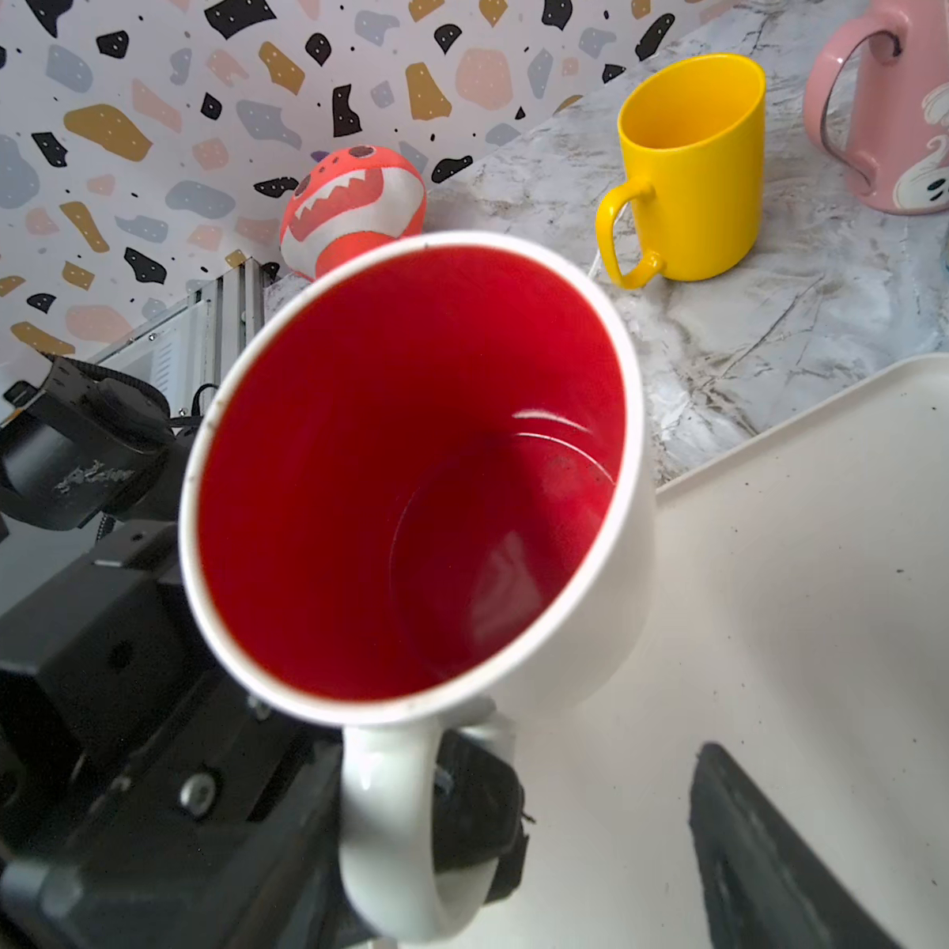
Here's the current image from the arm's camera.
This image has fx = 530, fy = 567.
### how wide would u say the yellow mug is
[A] 0.05 m
[B] 0.03 m
[C] 0.02 m
[D] 0.08 m
D

